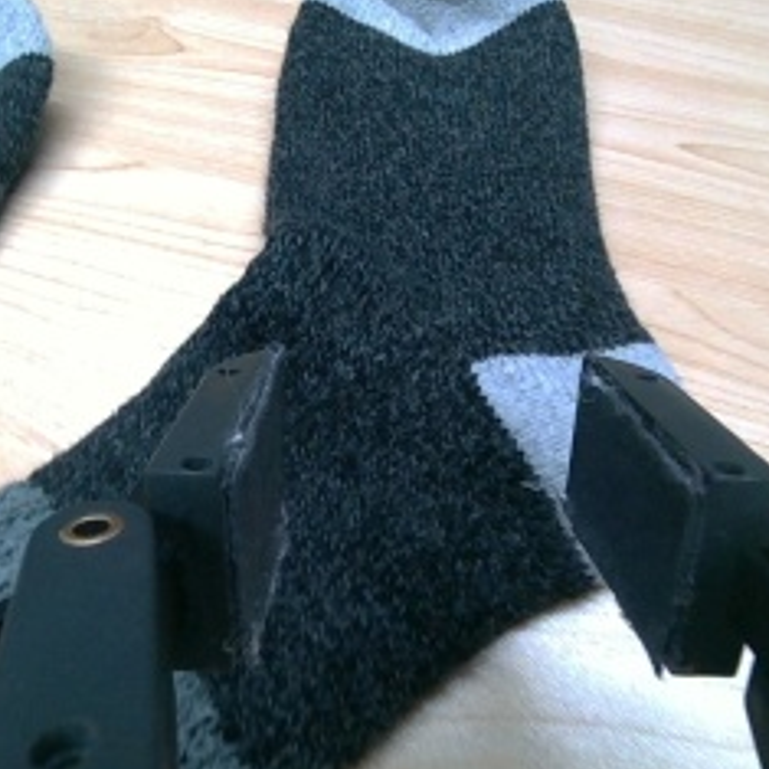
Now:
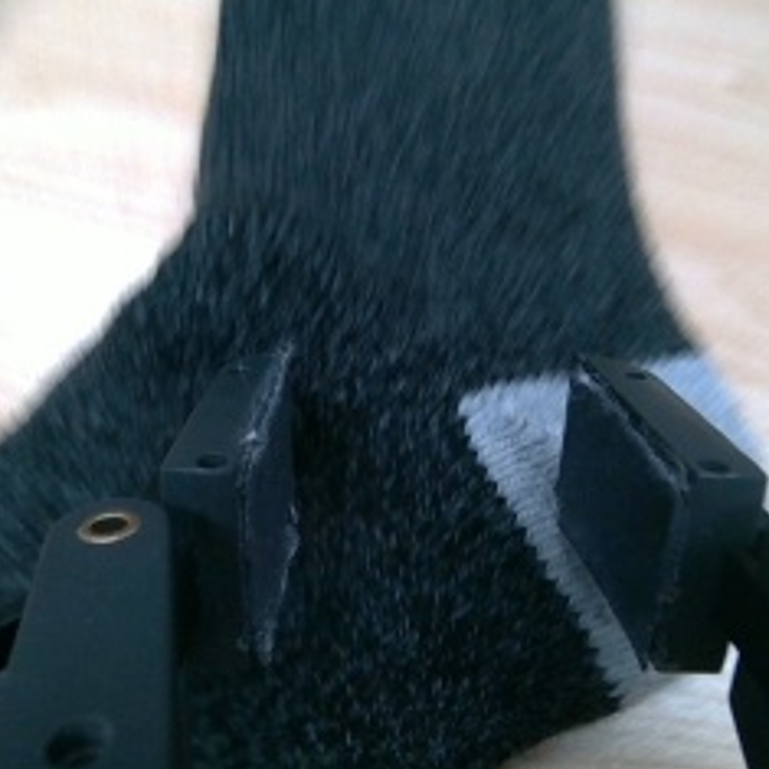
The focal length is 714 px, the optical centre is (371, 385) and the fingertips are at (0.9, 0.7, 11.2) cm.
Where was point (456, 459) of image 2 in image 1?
[471, 404]
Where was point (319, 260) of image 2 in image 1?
[363, 264]
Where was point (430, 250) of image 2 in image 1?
[444, 265]
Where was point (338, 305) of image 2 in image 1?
[378, 295]
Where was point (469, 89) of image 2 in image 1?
[472, 149]
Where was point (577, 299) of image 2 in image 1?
[558, 299]
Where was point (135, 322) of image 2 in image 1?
[231, 307]
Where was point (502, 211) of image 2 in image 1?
[499, 237]
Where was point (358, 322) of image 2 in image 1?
[393, 307]
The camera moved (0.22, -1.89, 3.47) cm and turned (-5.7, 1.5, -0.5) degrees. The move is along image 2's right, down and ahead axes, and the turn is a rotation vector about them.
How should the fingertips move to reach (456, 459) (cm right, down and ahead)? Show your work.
Match in image 1: (471, 404)
Lens distortion: small
With the camera's turn undone = (471, 404) rotated by (5.7, -1.5, 0.5) degrees = (452, 334)
Parallax in y = 334 - 459 = -125 px
Pixels from centre = 334 - 385 = -51 px
Depth = (focal length · move down - pixels from centre · move ahead) / parallax = (714 · (-1.89) - (-51) · 3.47) / (-125) = (-1349.46 - (-176.97)) / (-125) = -1172.49 / (-125) = 9.4 cm
Right of the camera = (x - centre x) · depth / focal length = (456 - 371) · 9.4 / 714 = 1.1 cm
Down from the camera = (y - centre y) · depth / focal length = (459 - 385) · 9.4 / 714 = 1.0 cm
From the fingertips = (right, down, depth) - fingertips = (1.1, 1.0, 9.4) - (0.9, 0.7, 11.2) = (0.2, 0.3, -1.8) cm
Between the fingers? yes
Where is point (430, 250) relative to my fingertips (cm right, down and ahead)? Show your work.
Match in image 1: (444, 265)
Lens distortion: small
With the camera's turn undone = (444, 265) rotated by (5.7, -1.5, 0.5) degrees = (428, 191)
Parallax in y = 191 - 250 = -59 px
Pixels from centre = 191 - 385 = -194 px
Depth = (focal length · move down - pixels from centre · move ahead) / parallax = (714 · (-1.89) - (-194) · 3.47) / (-59) = (-1349.46 - (-673.18)) / (-59) = -676.28 / (-59) = 11.5 cm
Right of the camera = (x - centre x) · depth / focal length = (430 - 371) · 11.5 / 714 = 1.0 cm
Down from the camera = (y - centre y) · depth / focal length = (250 - 385) · 11.5 / 714 = -2.2 cm
From the fingertips = (right, down, depth) - fingertips = (1.0, -2.2, 11.5) - (0.9, 0.7, 11.2) = (0.1, -2.9, 0.3) cm
Between the fingers? no
